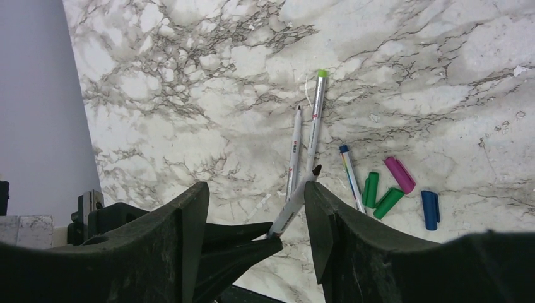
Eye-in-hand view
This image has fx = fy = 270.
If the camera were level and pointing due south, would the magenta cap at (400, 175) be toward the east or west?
west
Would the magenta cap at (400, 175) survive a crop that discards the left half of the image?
yes
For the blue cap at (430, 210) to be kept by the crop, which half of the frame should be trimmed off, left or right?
left
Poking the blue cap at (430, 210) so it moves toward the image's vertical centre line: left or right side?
right
